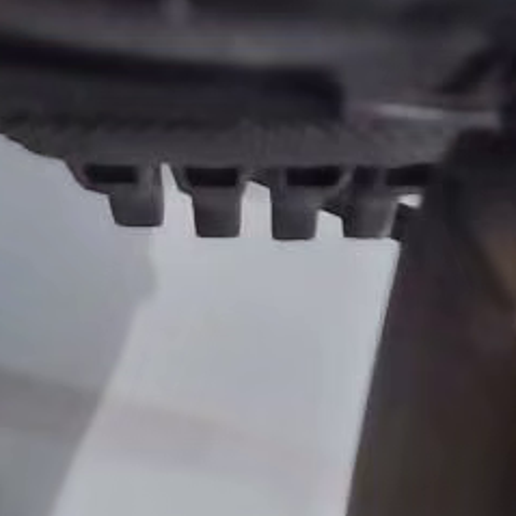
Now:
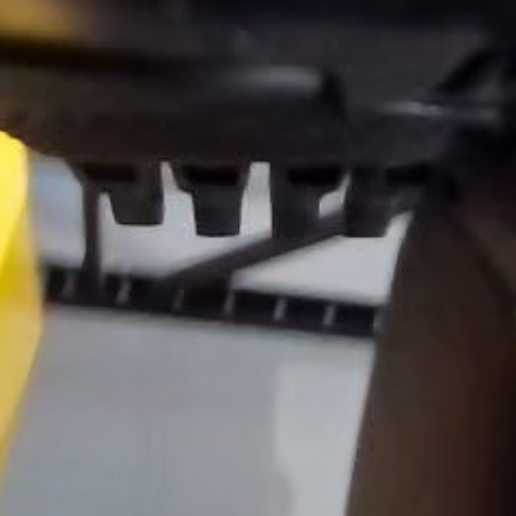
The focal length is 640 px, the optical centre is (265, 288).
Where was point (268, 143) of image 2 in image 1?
on the gripper
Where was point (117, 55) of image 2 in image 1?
on the gripper
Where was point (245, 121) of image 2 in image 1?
on the gripper
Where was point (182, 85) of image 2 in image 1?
on the gripper
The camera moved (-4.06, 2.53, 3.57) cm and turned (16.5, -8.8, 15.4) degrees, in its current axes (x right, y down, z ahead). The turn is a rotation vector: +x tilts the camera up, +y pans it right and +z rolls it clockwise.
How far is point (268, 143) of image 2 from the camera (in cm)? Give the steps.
In image 1: it moves with the camera, so can't triangulate
Depth ≈ 6.9 cm
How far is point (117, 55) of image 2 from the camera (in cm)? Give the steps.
In image 1: it moves with the camera, so can't triangulate
Depth ≈ 5.1 cm
